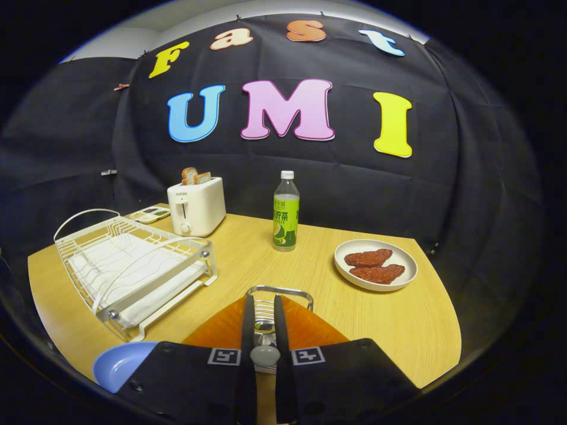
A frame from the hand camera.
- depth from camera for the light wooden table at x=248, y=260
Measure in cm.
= 42.1
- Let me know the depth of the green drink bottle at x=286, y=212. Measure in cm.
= 42.8
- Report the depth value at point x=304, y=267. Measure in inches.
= 15.6
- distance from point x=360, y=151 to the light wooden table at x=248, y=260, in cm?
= 54.2
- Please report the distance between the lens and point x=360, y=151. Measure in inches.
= 24.1
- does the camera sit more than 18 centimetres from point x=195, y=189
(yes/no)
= yes
